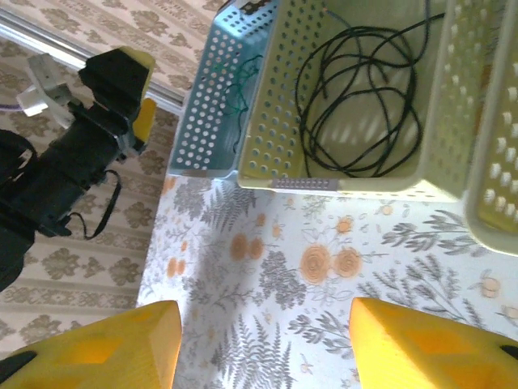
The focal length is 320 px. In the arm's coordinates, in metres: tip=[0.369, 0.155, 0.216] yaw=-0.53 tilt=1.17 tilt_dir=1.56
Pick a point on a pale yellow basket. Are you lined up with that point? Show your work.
Pale yellow basket: pixel (491, 204)
Spot straight below the gripper: (494, 337)
Gap right in the image: about 0.040 m
Gap up in the image: about 0.060 m
Image right, in the arm's axes = (cos(yaw), sin(yaw)) = (cos(-0.53), sin(-0.53)) = (0.863, -0.506)
Image up, in the arm's axes = (-sin(yaw), cos(yaw)) = (0.506, 0.863)
Move = gap right * image right + gap up * image up = 0.040 * (0.863, -0.506) + 0.060 * (0.506, 0.863) = (0.065, 0.032) m
Target = tip + move = (0.369, 0.155) + (0.065, 0.032) = (0.434, 0.187) m
Length of the move = sqrt(0.065^2 + 0.032^2) = 0.072 m
Lined up (within 0.02 m)? 0.072 >= 0.02, so no
